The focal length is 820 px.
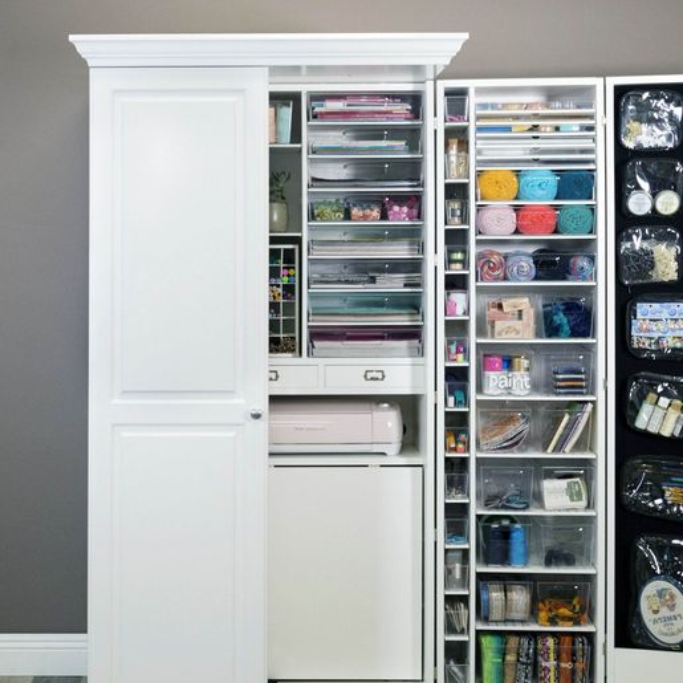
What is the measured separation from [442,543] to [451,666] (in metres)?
0.44

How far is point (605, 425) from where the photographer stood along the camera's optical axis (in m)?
2.69

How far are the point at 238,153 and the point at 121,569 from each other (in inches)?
50.4

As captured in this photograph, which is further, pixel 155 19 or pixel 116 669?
pixel 155 19

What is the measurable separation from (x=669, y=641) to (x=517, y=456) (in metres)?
0.77

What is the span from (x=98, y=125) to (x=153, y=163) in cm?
20

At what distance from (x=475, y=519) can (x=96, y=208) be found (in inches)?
61.4

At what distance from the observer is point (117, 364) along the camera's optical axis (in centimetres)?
244

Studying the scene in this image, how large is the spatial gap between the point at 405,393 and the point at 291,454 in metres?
0.43

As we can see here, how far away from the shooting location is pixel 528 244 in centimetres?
280

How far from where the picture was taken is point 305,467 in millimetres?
2713

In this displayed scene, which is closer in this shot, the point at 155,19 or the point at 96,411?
the point at 96,411

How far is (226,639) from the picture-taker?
2.46 meters

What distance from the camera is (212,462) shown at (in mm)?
2447

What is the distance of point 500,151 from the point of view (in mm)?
2723

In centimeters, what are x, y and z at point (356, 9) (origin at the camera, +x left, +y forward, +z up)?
(-5, 302, 123)

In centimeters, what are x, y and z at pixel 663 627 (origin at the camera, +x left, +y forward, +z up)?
(-106, 268, -94)

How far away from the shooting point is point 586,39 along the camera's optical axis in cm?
301

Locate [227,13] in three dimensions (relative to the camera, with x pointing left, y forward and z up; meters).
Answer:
(0.42, 3.03, 1.22)

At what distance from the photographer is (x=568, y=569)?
2.72 metres
